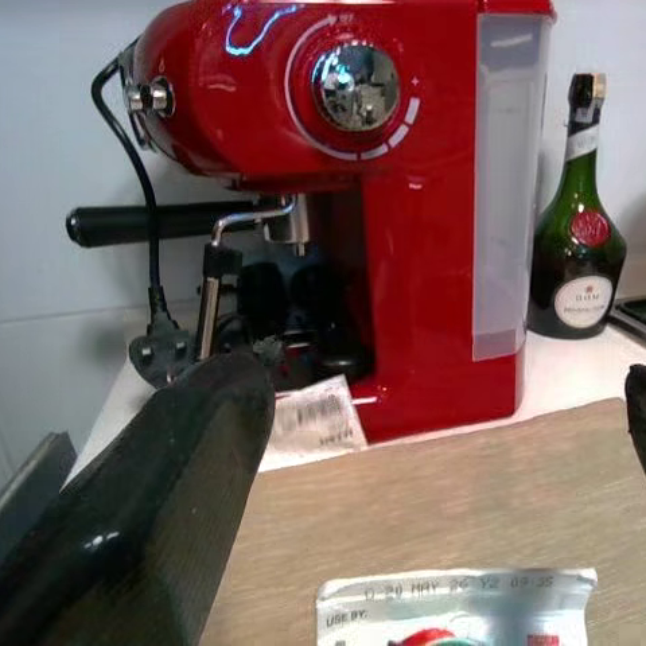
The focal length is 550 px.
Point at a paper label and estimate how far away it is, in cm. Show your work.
Pixel: (315, 427)
Opposite edges: (295, 392), (314, 460)
Span in pixels = sqrt((314 - 295)^2 + (460 - 392)^2) = 71 px
Actual span: about 4.7 cm
Depth = focal length * actual span / span in pixels = 550 * 4.7 / 71 = 36.4 cm
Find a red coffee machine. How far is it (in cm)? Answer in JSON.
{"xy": [384, 113], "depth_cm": 30.2}
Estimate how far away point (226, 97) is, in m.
0.28
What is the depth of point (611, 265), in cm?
51.1
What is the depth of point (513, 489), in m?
0.33
